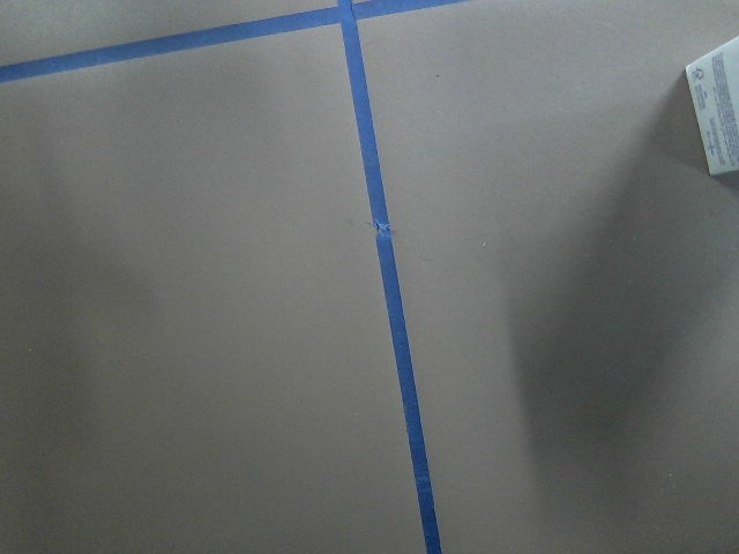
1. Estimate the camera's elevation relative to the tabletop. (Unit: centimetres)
33.7
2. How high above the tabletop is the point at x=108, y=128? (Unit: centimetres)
0.0
